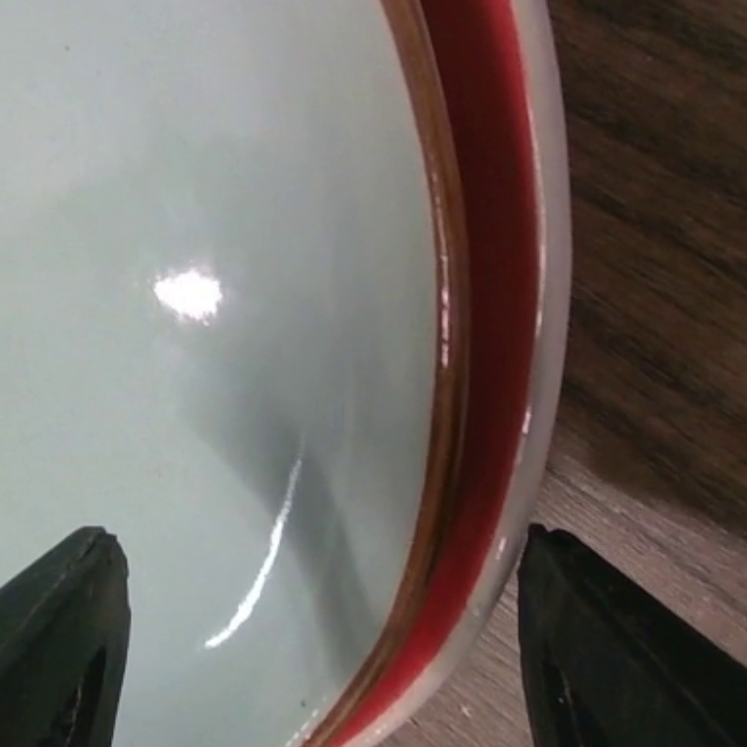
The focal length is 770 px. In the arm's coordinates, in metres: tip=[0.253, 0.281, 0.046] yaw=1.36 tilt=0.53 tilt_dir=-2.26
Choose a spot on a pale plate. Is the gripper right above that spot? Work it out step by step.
Pale plate: at (73, 75)
Spot straight below the gripper: (343, 553)
Error right in the image: about -0.054 m
Error up in the image: about 0.063 m
Image right, in the arm's axes = (cos(yaw), sin(yaw)) = (cos(1.36), sin(1.36)) = (0.209, 0.978)
Image up, in the arm's axes = (-sin(yaw), cos(yaw)) = (-0.978, 0.209)
Move = error right * image right + error up * image up = -0.054 * (0.209, 0.978) + 0.063 * (-0.978, 0.209) = (-0.073, -0.040) m
New position = tip + move = (0.253, 0.281) + (-0.073, -0.040) = (0.180, 0.241) m
Length of the move = sqrt((-0.073)^2 + (-0.040)^2) = 0.083 m
Lined up (within 0.02 m)? 0.083 >= 0.02, so no
